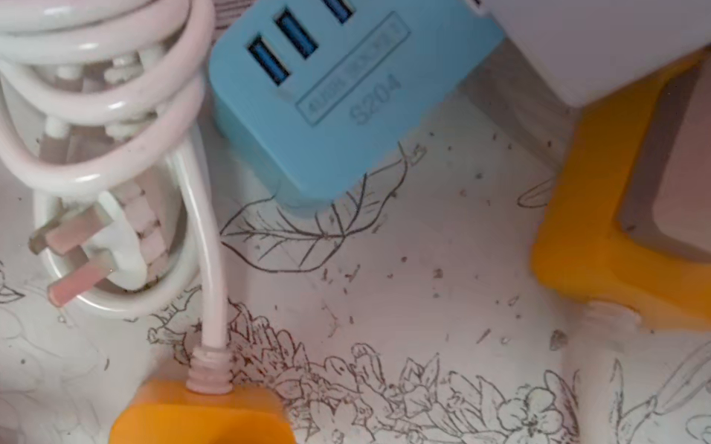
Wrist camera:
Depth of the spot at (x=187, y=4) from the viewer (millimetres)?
130 mm or so.
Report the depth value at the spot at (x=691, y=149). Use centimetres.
Approximately 13.5 cm.
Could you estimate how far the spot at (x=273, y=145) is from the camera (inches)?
It's about 5.1 in away.
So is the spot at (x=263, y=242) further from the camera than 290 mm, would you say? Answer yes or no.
No
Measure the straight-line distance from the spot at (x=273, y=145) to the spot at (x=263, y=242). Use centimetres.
Straight line: 3.6 cm.
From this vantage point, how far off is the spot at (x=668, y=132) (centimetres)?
I'd estimate 14.6 cm.
